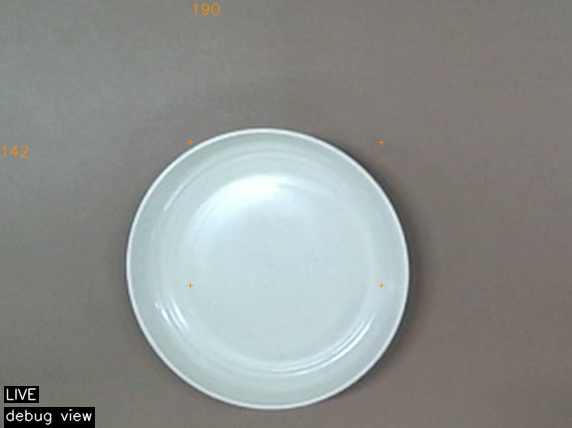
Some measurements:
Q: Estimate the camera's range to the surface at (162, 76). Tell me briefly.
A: Close to 56.3 centimeters.
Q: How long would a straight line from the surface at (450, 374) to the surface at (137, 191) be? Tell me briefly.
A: Best guess: 26.5 centimeters.
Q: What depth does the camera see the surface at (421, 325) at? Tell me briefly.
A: Estimated at 54.0 centimeters.
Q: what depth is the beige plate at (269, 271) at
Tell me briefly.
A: About 55.4 centimeters from the camera.
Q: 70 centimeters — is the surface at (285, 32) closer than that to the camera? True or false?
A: True
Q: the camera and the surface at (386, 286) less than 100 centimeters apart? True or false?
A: True
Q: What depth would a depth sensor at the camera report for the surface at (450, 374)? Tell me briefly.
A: It's roughly 53.9 centimeters from the lens.
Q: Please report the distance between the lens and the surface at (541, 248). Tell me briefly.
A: About 52.0 centimeters from the camera.
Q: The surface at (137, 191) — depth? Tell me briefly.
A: I'd estimate 57.4 centimeters.
